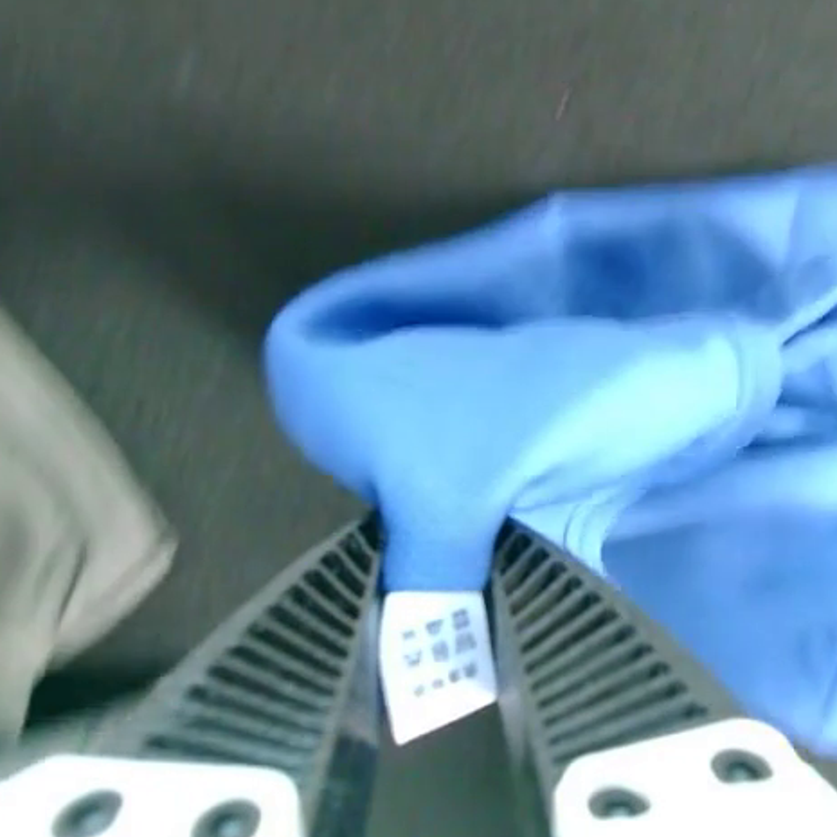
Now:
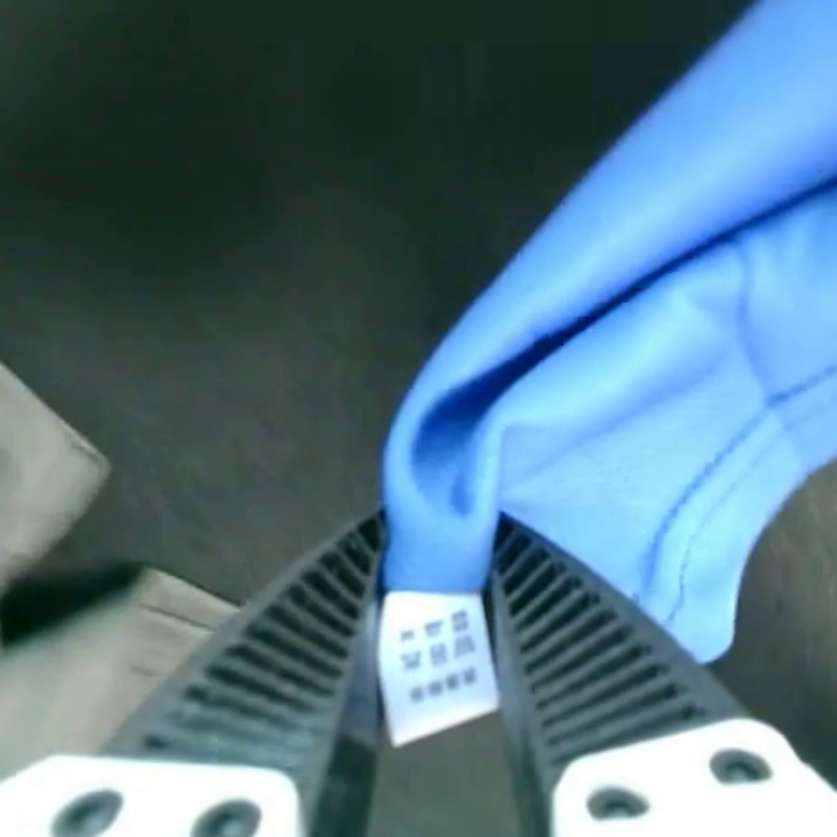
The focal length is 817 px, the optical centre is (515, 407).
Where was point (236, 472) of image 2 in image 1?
hidden
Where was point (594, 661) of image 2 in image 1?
on the gripper
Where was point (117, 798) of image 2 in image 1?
on the gripper
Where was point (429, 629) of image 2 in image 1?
moved
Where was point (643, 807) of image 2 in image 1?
on the gripper
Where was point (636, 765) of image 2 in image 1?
on the gripper
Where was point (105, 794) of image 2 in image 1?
on the gripper
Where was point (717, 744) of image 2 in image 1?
on the gripper
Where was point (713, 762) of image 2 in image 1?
on the gripper
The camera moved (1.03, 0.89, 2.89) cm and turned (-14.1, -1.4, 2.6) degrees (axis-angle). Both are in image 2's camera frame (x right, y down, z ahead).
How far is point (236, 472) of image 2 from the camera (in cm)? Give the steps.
In image 1: hidden, so can't triangulate
Estimated depth ~ 24.1 cm
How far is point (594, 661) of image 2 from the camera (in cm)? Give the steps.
In image 1: it moves with the camera, so can't triangulate
Estimated depth ~ 9.3 cm
